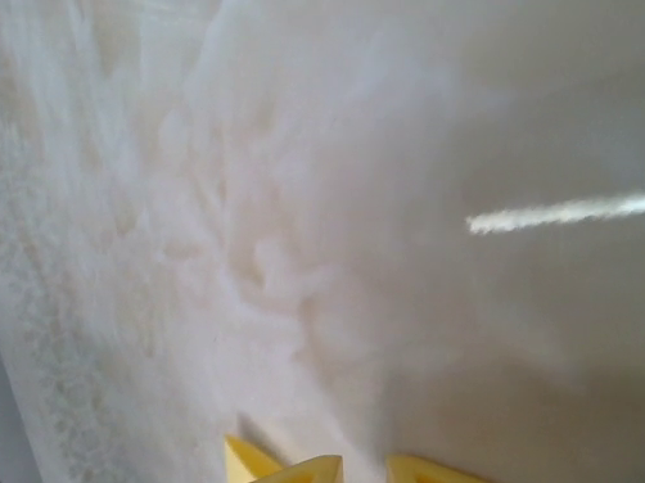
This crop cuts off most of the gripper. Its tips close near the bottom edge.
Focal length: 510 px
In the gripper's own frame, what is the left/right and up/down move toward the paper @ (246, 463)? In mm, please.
31 mm left and 26 mm down
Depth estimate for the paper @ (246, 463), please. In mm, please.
Roughly 131 mm
